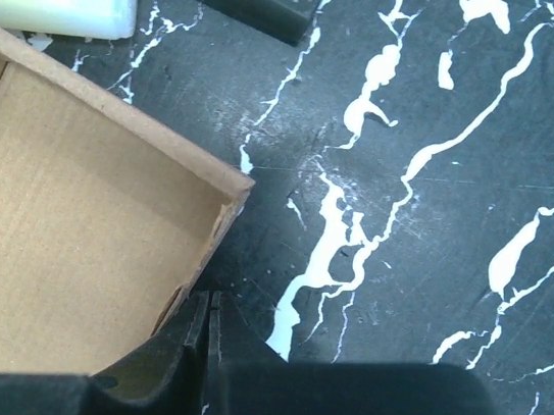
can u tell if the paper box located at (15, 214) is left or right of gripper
Left.
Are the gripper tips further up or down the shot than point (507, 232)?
Down.
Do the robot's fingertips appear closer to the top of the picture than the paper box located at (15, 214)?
No.
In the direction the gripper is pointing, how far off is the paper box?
Roughly 25 millimetres.
